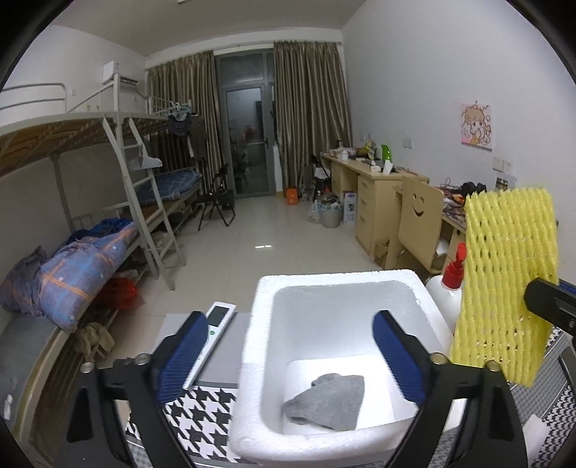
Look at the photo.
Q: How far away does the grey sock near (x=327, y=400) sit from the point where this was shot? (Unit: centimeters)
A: approx. 20.1 cm
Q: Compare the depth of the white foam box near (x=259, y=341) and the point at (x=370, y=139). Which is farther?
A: the point at (x=370, y=139)
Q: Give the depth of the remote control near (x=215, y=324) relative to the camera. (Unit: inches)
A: approx. 14.0 in
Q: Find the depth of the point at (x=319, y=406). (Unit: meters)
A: approx. 0.195 m
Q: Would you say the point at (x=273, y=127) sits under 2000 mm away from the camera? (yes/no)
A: no
